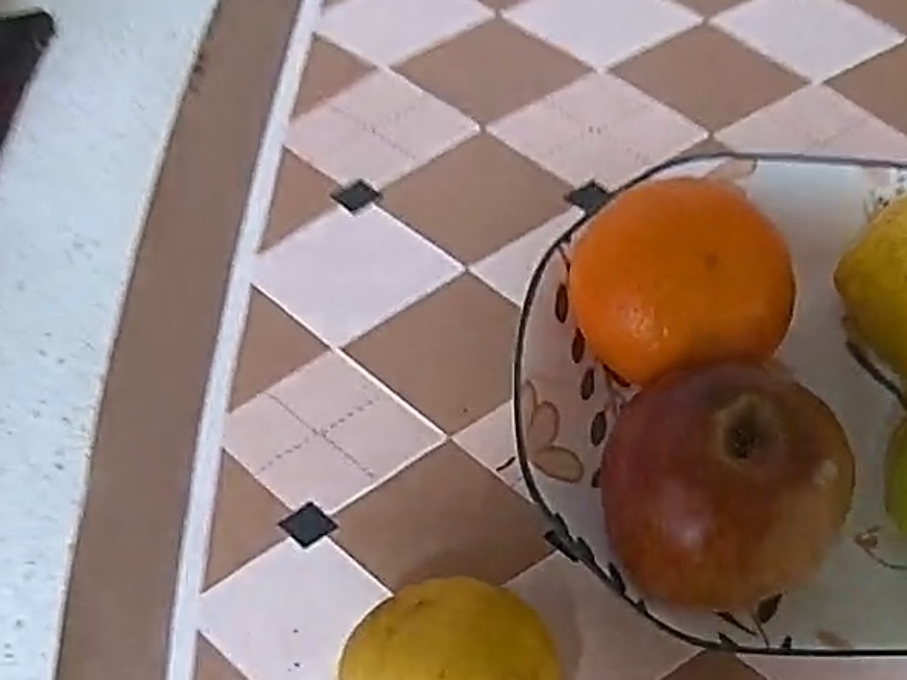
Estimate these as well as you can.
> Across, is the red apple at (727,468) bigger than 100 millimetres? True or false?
false
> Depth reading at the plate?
The camera is 264 millimetres from the plate.
